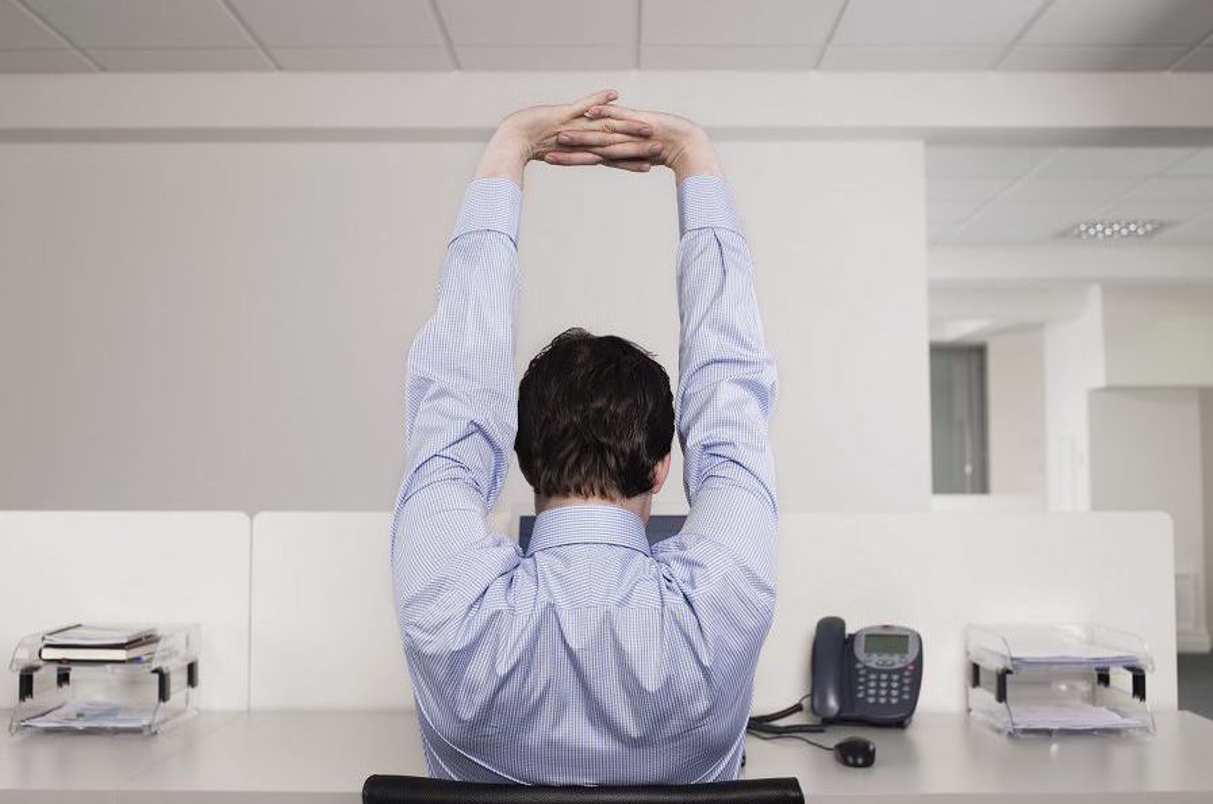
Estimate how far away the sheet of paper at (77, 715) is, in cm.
196.8
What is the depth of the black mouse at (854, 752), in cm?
171.3
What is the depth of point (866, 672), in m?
1.996
